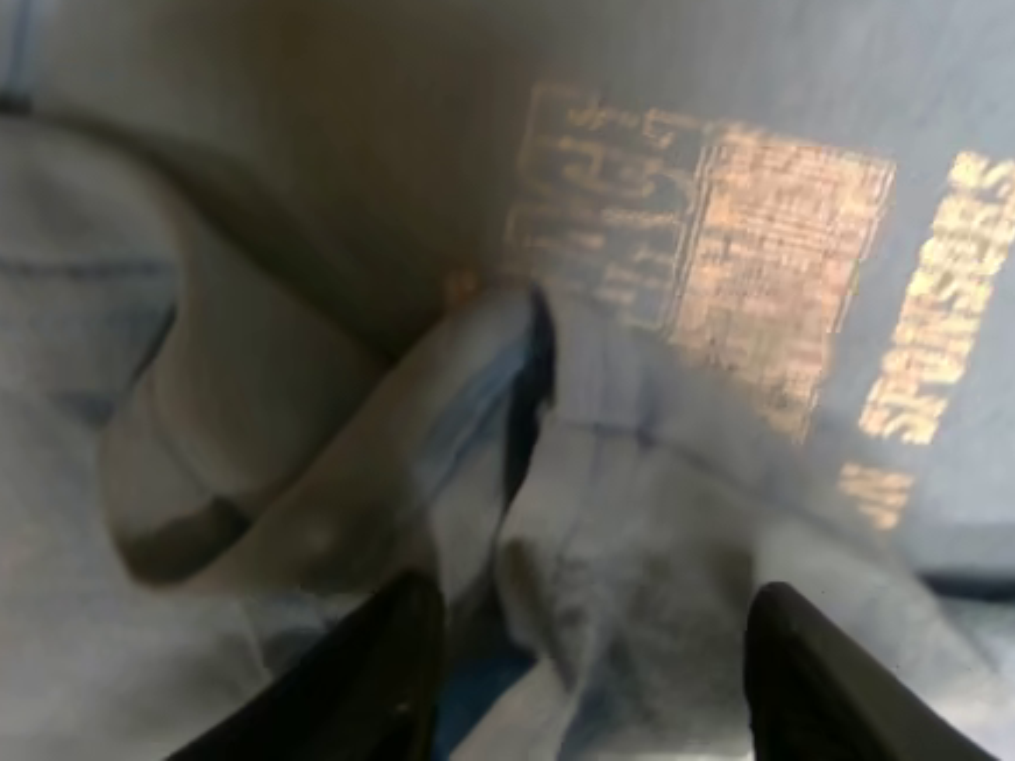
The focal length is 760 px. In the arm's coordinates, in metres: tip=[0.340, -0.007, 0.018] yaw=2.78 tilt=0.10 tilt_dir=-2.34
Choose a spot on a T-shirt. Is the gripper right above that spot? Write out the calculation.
T-shirt: at (646, 503)
Going straight down, the gripper lands at: (592, 583)
Error right in the image ≈ 0.007 m
Error up in the image ≈ 0.009 m
Image right, in the arm's axes = (cos(yaw), sin(yaw)) = (cos(2.78), sin(2.78)) = (-0.935, 0.354)
Image up, in the arm's axes = (-sin(yaw), cos(yaw)) = (-0.354, -0.935)
Move = error right × image right + error up × image up = 0.007 × (-0.935, 0.354) + 0.009 × (-0.354, -0.935) = (-0.010, -0.006) m
Goal = tip + move = (0.340, -0.007) + (-0.010, -0.006) = (0.330, -0.013) m
Length of the move = √((-0.010)² + (-0.006)²) = 0.012 m
Lined up (within 0.02 m)? 0.012 < 0.02, so yes
